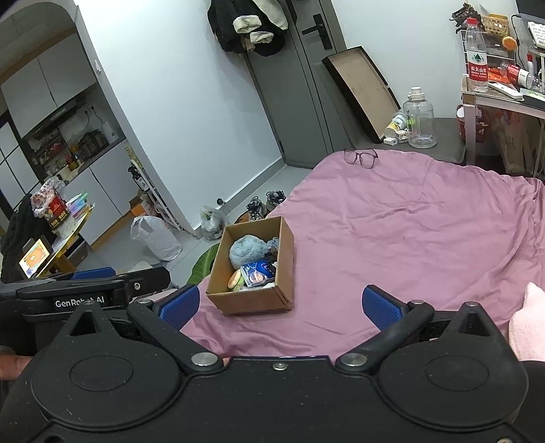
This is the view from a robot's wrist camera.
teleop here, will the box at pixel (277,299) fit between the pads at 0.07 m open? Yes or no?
no

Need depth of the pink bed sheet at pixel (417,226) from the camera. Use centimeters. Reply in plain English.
From the viewpoint of this photo, the pink bed sheet at pixel (417,226) is 52.7 cm away.

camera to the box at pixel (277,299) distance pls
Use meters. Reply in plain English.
In camera coordinates, the box at pixel (277,299) has a depth of 0.468 m.

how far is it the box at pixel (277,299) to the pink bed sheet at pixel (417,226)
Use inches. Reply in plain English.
The Euclidean distance from the box at pixel (277,299) to the pink bed sheet at pixel (417,226) measures 14.0 in.

